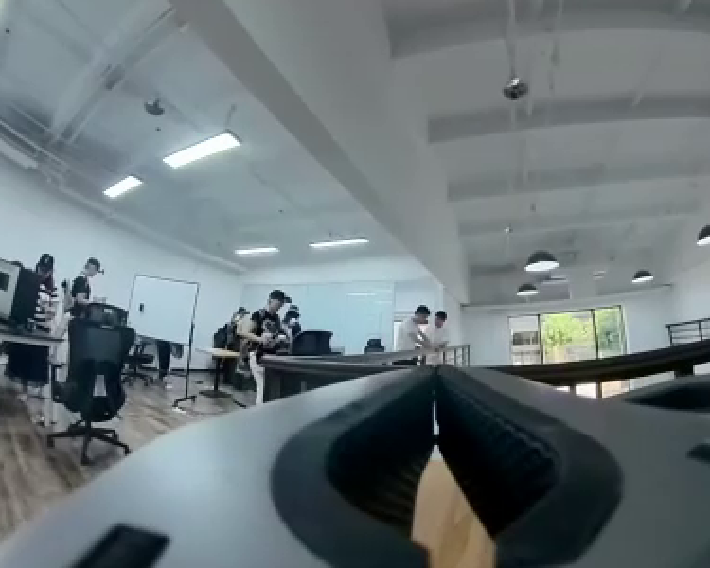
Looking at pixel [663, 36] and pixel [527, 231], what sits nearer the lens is pixel [663, 36].
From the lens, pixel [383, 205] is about 2.26 metres away.
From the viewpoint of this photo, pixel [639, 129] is 2.22 metres away.
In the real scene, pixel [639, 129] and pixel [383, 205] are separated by 3.74 metres, point to point.
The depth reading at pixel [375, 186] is 2.02 metres.
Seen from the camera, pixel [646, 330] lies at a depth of 4.23 metres.
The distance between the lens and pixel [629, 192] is 3.29 metres.
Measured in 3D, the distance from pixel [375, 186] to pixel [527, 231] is 4.22 metres.
